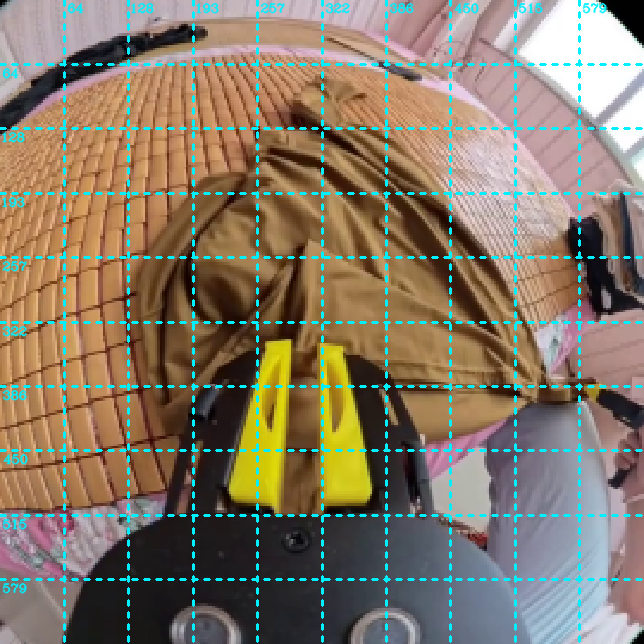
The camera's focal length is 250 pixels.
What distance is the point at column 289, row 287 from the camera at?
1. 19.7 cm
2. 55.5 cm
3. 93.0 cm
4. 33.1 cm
1
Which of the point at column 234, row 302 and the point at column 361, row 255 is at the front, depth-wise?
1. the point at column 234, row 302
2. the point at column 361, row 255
1
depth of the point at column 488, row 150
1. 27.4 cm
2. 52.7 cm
2
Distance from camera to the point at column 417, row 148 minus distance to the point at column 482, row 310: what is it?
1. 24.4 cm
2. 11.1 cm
2
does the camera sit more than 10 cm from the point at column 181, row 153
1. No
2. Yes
2
